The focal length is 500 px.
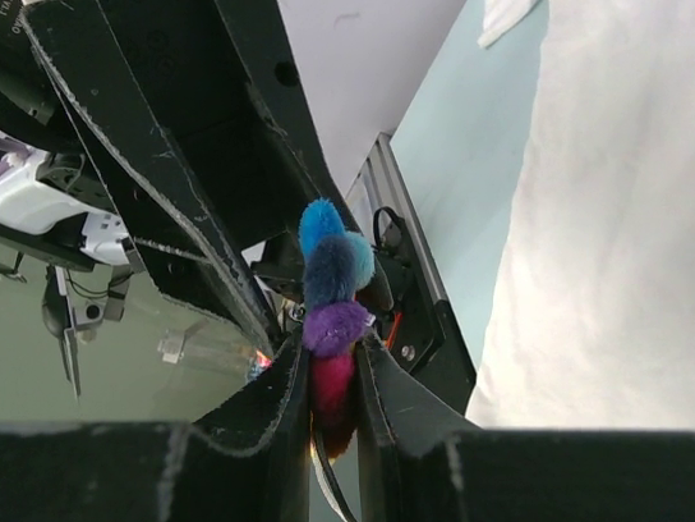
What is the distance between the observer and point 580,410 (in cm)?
27.8

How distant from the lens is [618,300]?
0.277 m

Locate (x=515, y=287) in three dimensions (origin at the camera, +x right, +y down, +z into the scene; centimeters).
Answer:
(12.0, 1.9, 35.7)

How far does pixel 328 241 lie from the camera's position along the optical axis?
11.8cm

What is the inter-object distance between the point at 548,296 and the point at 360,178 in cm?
48.2

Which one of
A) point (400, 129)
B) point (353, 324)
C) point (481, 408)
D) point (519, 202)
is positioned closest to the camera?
point (353, 324)

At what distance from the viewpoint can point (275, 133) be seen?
16.4 centimetres

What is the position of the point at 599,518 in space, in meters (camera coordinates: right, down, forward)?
(0.016, 0.016, 0.030)

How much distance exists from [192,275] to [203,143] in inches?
1.90

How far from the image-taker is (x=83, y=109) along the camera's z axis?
0.141m

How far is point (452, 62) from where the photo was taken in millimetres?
583

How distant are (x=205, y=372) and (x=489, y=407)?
81.9 cm

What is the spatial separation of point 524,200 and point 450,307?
0.113 m

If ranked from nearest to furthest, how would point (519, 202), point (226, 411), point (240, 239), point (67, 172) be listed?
point (226, 411)
point (240, 239)
point (67, 172)
point (519, 202)

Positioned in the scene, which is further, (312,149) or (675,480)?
(312,149)

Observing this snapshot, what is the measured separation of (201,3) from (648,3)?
0.296 metres

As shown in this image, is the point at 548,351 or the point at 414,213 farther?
the point at 414,213

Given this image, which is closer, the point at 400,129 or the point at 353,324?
the point at 353,324

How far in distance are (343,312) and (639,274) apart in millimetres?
223

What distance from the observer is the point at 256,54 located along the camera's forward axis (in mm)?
160

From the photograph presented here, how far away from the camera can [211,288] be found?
0.174m

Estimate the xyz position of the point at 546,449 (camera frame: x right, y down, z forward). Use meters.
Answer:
(0.013, 0.013, 0.033)

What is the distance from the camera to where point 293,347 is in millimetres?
119
